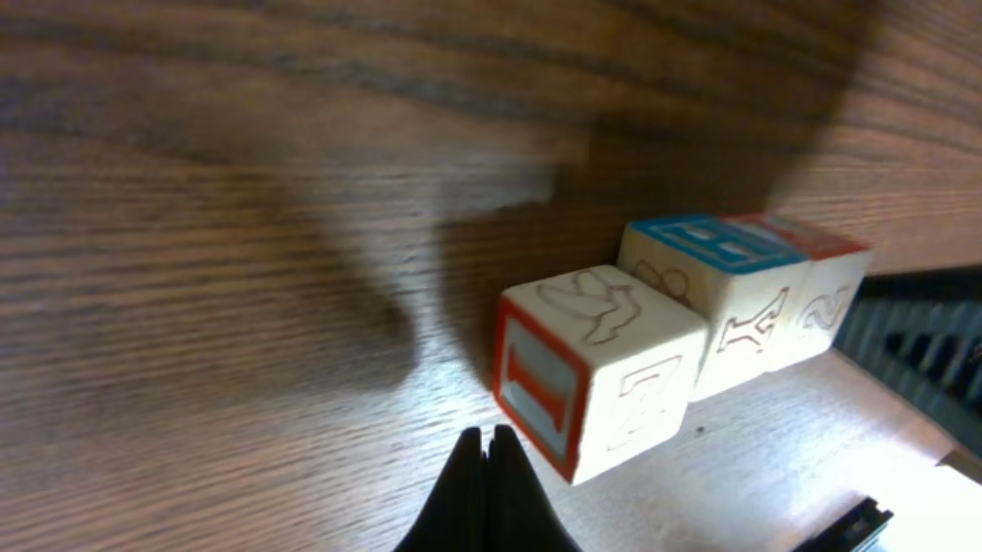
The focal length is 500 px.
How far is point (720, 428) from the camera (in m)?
0.198
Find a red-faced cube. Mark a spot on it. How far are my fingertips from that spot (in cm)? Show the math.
Where the fingertips would meet: at (487, 453), depth ≈ 9.5 cm
Red-faced cube: at (602, 342), depth ≈ 8.9 cm
Ahead = object depth - fingertip depth = 8.9 - 9.5 = -0.6 cm
Right of the fingertips ≈ 2.1 cm
Down from the fingertips ≈ -2.2 cm
Straight-line distance = sqrt(ahead^2 + right^2 + down^2) = sqrt((-0.6)^2 + 2.1^2 + (-2.2)^2) = 3.1 cm
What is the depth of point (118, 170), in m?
0.063
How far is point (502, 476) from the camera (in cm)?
7.3
